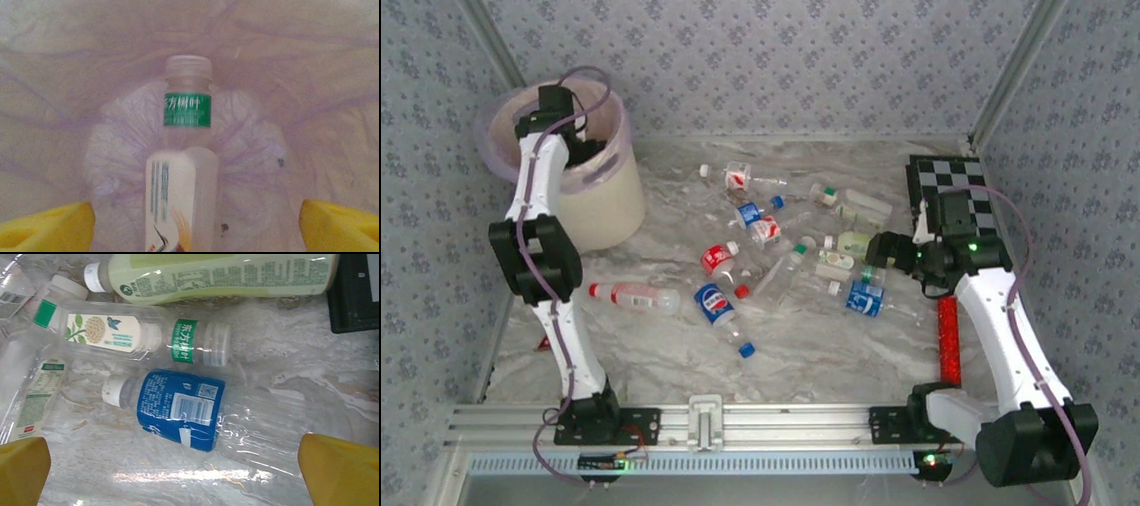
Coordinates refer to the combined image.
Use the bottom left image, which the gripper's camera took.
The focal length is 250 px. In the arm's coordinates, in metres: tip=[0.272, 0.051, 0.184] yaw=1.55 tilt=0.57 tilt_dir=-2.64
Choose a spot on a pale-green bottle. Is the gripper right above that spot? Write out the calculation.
Pale-green bottle: pixel (223, 258)
Going straight down, the gripper lands at: (217, 402)
Error right in the image ≈ 0.009 m
Error up in the image ≈ 0.111 m
Image right, in the arm's axes = (cos(yaw), sin(yaw)) = (cos(1.55), sin(1.55)) = (0.021, 1.000)
Image up, in the arm's axes = (-sin(yaw), cos(yaw)) = (-1.000, 0.021)
Move = error right · image right + error up · image up = 0.009 · (0.021, 1.000) + 0.111 · (-1.000, 0.021) = (-0.111, 0.011) m
Target = tip + move = (0.272, 0.051) + (-0.111, 0.011) = (0.161, 0.062) m
Distance to move = √((-0.111)² + 0.011²) = 0.112 m
Lined up (within 0.02 m)? 0.112 ≥ 0.02, so no
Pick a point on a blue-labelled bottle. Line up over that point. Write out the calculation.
Blue-labelled bottle: pixel (181, 407)
Going straight down, the gripper lands at: (217, 402)
Error right in the image ≈ -0.029 m
Error up in the image ≈ -0.004 m
Image right, in the arm's axes = (cos(yaw), sin(yaw)) = (cos(1.55), sin(1.55)) = (0.021, 1.000)
Image up, in the arm's axes = (-sin(yaw), cos(yaw)) = (-1.000, 0.021)
Move = error right · image right + error up · image up = -0.029 · (0.021, 1.000) + (-0.004) · (-1.000, 0.021) = (0.003, -0.029) m
Target = tip + move = (0.272, 0.051) + (0.003, -0.029) = (0.275, 0.022) m
Distance to move = √(0.003² + (-0.029)²) = 0.029 m
Lined up before the move (within 0.02 m)? 0.029 ≥ 0.02, so no
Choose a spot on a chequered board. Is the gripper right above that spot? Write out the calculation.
Chequered board: pixel (353, 261)
Going straight down, the gripper lands at: (217, 402)
Error right in the image ≈ 0.102 m
Error up in the image ≈ 0.104 m
Image right, in the arm's axes = (cos(yaw), sin(yaw)) = (cos(1.55), sin(1.55)) = (0.021, 1.000)
Image up, in the arm's axes = (-sin(yaw), cos(yaw)) = (-1.000, 0.021)
Move = error right · image right + error up · image up = 0.102 · (0.021, 1.000) + 0.104 · (-1.000, 0.021) = (-0.102, 0.104) m
Target = tip + move = (0.272, 0.051) + (-0.102, 0.104) = (0.170, 0.155) m
Distance to move = √((-0.102)² + 0.104²) = 0.146 m
Lined up (within 0.02 m)? 0.146 ≥ 0.02, so no
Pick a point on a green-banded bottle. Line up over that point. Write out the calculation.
Green-banded bottle: pixel (132, 336)
Going straight down, the gripper lands at: (217, 402)
Error right in the image ≈ -0.072 m
Error up in the image ≈ 0.057 m
Image right, in the arm's axes = (cos(yaw), sin(yaw)) = (cos(1.55), sin(1.55)) = (0.021, 1.000)
Image up, in the arm's axes = (-sin(yaw), cos(yaw)) = (-1.000, 0.021)
Move = error right · image right + error up · image up = -0.072 · (0.021, 1.000) + 0.057 · (-1.000, 0.021) = (-0.059, -0.071) m
Target = tip + move = (0.272, 0.051) + (-0.059, -0.071) = (0.213, -0.020) m
Distance to move = √((-0.059)² + (-0.071)²) = 0.092 m
Lined up before the move (within 0.02 m)? 0.092 ≥ 0.02, so no
